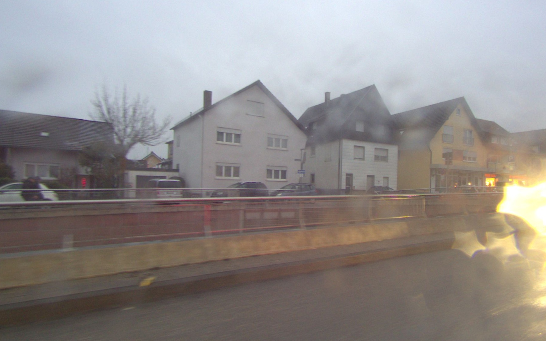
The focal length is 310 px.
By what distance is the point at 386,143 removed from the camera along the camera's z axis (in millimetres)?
36672

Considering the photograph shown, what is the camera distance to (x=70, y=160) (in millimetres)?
29245

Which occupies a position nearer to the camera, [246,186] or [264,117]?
[246,186]

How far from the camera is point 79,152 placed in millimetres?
26841

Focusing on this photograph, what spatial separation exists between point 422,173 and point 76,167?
38406 mm

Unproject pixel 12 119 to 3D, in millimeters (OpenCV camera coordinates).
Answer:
(-23919, -4510, 29733)

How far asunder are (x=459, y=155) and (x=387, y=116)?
1251 cm

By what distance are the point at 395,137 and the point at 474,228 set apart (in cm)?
3025

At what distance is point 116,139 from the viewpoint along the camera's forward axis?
13984 mm

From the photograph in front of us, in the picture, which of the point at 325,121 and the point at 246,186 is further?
the point at 325,121

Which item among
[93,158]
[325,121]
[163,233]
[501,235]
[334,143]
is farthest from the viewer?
[325,121]

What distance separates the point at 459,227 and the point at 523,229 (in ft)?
7.66

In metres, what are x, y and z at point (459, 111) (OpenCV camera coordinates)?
(24.94, -7.55, 40.64)

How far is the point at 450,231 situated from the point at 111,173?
27160 millimetres

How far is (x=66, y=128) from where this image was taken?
31004mm

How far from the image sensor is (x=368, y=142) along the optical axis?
35.4 m

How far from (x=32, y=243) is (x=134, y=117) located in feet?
18.9

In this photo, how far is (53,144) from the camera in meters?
28.4

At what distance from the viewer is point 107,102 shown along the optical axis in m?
15.7

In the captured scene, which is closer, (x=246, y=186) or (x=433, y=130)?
(x=246, y=186)

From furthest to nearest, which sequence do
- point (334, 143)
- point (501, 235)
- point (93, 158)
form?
point (334, 143) → point (93, 158) → point (501, 235)

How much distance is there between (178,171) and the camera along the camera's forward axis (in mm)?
30806

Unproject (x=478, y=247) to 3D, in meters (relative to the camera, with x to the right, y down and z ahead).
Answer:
(4.81, 1.72, 7.02)
